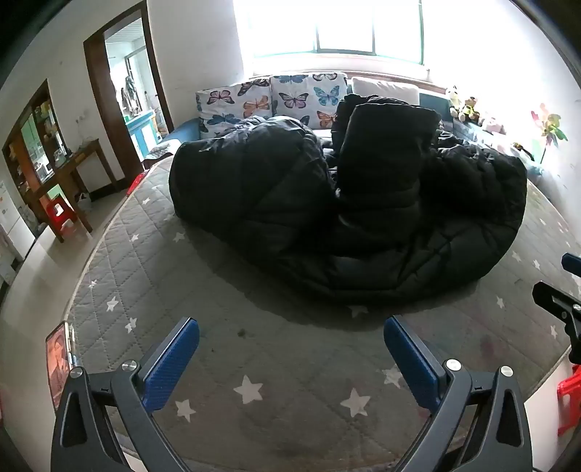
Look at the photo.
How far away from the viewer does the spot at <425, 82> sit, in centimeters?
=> 149.8 cm or so.
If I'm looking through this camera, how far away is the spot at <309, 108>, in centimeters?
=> 144.8 cm, roughly.
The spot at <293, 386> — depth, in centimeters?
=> About 18.9 cm from the camera.
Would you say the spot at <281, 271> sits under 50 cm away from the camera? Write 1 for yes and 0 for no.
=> 1
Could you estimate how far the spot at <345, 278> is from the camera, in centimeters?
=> That's 21.3 cm.
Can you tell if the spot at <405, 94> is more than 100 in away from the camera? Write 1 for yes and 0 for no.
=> 0
